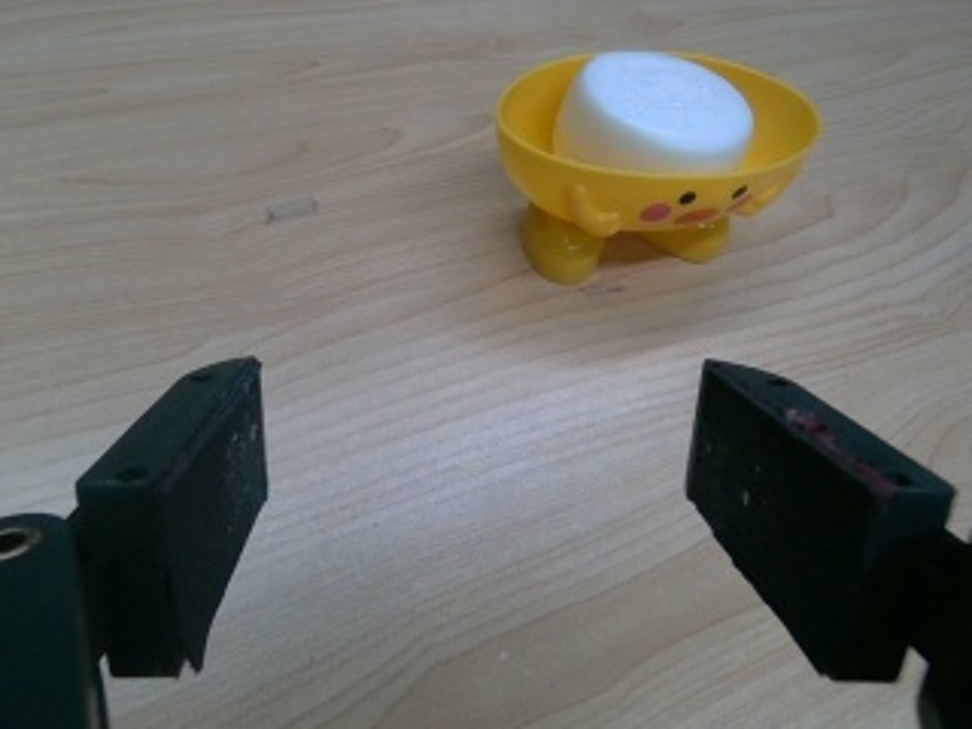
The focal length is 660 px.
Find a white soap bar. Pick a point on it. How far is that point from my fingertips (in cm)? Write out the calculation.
Where the fingertips would meet: at (476, 402), depth ≈ 11.2 cm
White soap bar: at (654, 116), depth ≈ 21.5 cm
Ahead = object depth − fingertip depth = 21.5 − 11.2 = 10.3 cm
Right of the fingertips ≈ 6.8 cm
Down from the fingertips ≈ -8.8 cm
Straight-line distance = √(ahead² + right² + down²) = √(10.3² + 6.8² + (-8.8)²) = 15.2 cm
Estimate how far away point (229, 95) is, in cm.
29.9
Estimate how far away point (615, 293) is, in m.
0.254
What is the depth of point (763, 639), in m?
0.182
